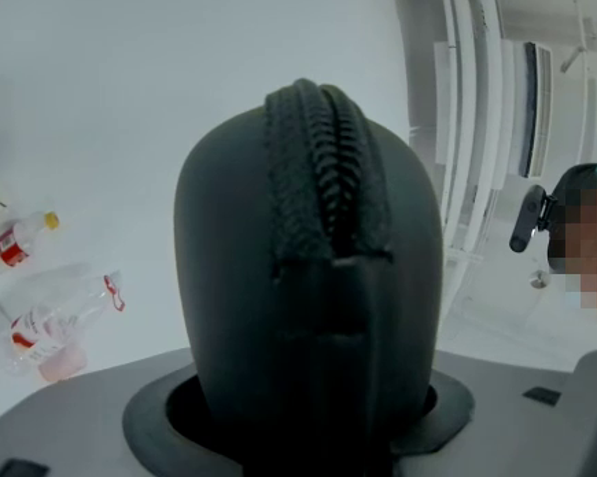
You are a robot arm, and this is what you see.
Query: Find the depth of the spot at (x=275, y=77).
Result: 48.8cm
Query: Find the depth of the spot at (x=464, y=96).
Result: 93.5cm
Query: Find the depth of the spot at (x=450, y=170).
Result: 123.2cm
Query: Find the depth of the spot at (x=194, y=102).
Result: 37.6cm
